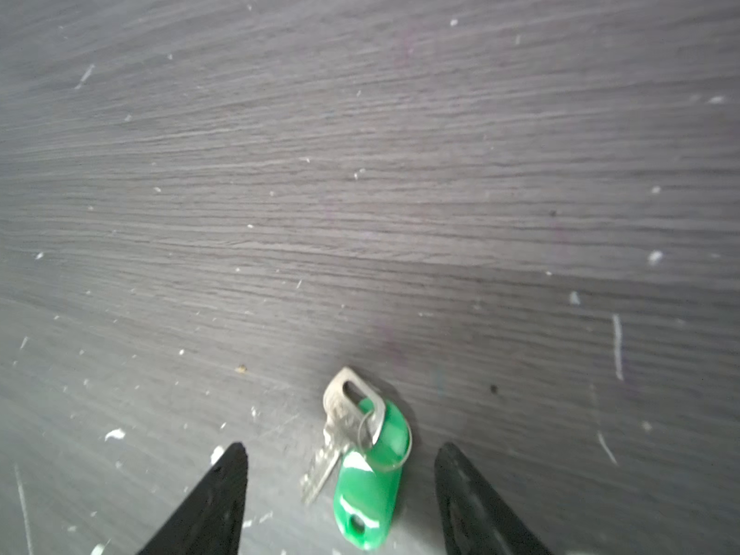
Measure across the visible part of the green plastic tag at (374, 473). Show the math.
Real size ≈ 2.1 cm
Opposite edges: (340, 465), (399, 480)
Size in the image = √((399 - 340)² + (480 - 465)²) = 61 px
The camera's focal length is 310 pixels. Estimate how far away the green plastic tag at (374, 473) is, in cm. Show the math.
Depth = focal length × real size / size in the image = 310 × 2.1 / 61 = 10.7 cm
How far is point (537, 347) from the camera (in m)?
0.095
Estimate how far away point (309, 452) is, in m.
0.123
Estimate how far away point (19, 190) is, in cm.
23.5
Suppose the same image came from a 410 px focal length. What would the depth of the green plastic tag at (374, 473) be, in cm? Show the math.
Depth = focal length × real size / size in the image = 410 × 2.1 / 61 = 14.1 cm
